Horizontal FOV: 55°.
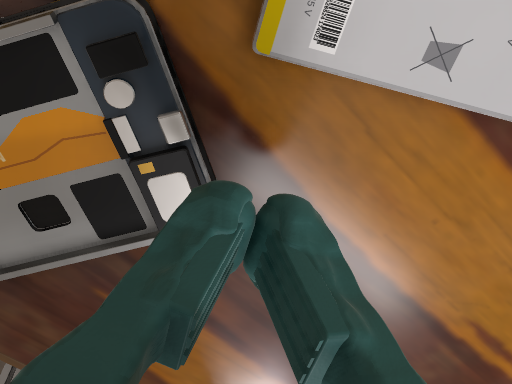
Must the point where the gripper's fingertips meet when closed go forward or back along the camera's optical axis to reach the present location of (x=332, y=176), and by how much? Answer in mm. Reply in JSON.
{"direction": "forward", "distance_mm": 26}

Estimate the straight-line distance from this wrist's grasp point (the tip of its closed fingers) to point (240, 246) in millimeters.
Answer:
12

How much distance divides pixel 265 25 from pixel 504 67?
6.3 cm

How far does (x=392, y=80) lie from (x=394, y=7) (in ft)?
0.060

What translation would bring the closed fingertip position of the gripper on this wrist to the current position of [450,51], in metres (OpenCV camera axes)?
(0.051, -0.043, 0.001)

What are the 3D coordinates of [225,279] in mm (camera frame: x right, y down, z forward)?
(-7, 19, 109)

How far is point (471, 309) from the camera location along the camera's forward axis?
7.24 inches

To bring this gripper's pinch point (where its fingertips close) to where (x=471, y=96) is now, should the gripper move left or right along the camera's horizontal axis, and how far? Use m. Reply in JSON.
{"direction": "right", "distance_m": 0.059}

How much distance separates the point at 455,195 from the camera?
154 millimetres

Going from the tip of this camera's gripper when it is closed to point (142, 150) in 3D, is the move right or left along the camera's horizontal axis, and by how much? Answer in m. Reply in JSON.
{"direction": "left", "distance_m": 0.030}

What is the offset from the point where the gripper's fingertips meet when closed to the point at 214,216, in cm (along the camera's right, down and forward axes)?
(-0.7, -0.2, -1.9)

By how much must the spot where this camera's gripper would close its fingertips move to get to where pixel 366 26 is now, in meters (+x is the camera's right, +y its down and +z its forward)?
(0.029, -0.048, -0.003)

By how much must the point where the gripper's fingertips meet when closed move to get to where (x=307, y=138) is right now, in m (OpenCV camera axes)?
(0.017, -0.023, 0.018)

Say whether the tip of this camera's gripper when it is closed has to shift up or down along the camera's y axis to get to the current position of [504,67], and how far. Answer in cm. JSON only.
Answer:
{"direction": "up", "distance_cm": 3.9}

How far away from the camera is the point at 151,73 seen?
0.408 ft

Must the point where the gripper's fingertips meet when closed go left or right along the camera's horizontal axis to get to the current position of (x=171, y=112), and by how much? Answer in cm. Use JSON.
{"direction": "left", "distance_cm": 2.0}

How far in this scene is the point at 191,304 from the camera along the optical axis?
8.4cm

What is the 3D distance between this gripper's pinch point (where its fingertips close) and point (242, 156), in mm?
27

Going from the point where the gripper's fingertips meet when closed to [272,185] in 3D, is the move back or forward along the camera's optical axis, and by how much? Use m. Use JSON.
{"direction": "forward", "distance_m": 0.027}

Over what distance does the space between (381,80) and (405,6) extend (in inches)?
0.74
